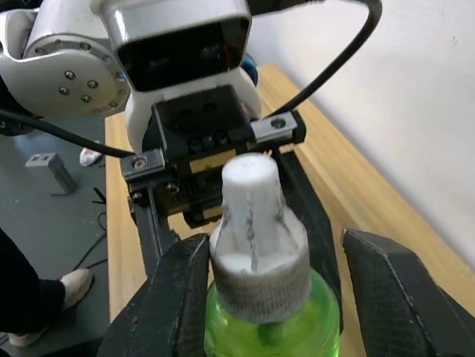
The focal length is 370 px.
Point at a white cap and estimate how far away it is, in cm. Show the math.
Position in the image: (260, 254)
Edge pixels: (248, 154), (267, 322)
Span in the image = √((267 − 248)² + (322 − 154)²) = 169 px
Real span ≈ 4.3 cm
Distance from the camera = focal length × real span / span in the image = 370 × 4.3 / 169 = 9.4 cm
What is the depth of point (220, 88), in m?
0.15
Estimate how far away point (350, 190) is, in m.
0.36
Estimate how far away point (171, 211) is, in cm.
16.0
